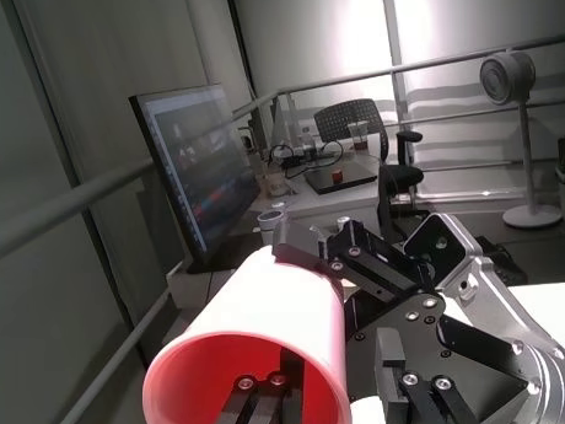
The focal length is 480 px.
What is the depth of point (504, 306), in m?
0.301
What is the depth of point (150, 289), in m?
1.549
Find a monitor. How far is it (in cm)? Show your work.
Pixel: (187, 124)
Opposite edges: (175, 91), (229, 230)
Size in the image = sqrt((229 - 175)^2 + (230 - 91)^2) = 149 px
Physical size ≈ 35.3 cm
Depth = focal length * physical size / size in the image = 480 * 35.3 / 149 = 113.7 cm
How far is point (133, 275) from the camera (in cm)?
146.3
